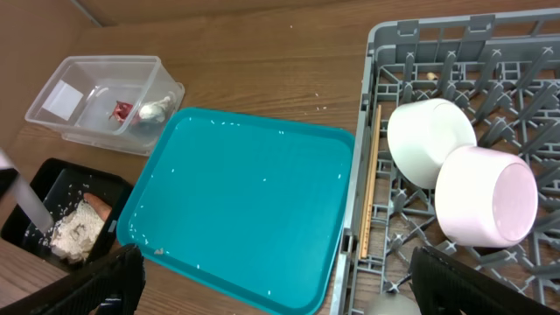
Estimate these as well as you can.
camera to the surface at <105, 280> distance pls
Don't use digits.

Seven centimetres.

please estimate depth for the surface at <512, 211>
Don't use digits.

Twenty-nine centimetres.

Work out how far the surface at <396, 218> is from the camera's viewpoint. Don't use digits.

Forty-one centimetres.

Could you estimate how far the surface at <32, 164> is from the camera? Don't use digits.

Seventy-three centimetres.

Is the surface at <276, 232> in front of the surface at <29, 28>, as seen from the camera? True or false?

True.

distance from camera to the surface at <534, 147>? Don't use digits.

Thirty-six centimetres.

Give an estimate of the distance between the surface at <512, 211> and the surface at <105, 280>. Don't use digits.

Thirty-six centimetres.

